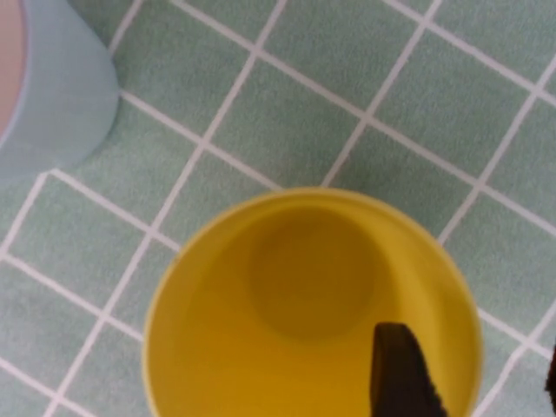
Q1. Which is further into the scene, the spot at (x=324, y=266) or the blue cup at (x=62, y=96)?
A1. The spot at (x=324, y=266)

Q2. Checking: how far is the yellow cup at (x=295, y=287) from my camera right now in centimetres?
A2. 21.1 cm

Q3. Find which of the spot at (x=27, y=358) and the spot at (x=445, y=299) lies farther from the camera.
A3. The spot at (x=27, y=358)

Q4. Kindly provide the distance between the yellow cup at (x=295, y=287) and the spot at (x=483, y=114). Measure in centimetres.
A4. 10.0 cm

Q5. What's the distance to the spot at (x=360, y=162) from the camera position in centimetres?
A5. 20.9 cm

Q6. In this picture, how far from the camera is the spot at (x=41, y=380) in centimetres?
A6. 22.3 cm

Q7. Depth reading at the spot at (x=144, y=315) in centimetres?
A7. 21.8 cm

